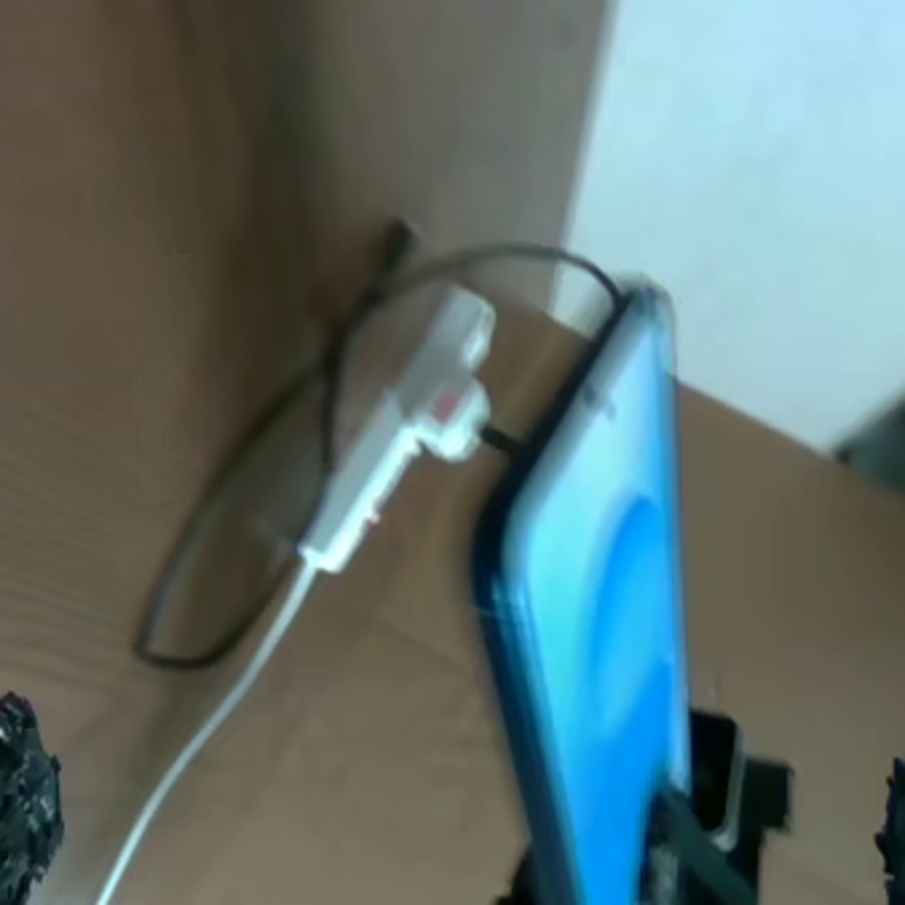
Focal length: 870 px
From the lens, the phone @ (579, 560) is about 13 cm away.
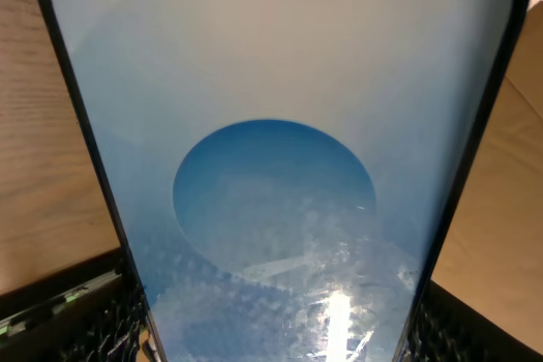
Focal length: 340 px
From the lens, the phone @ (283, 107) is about 6 cm away.
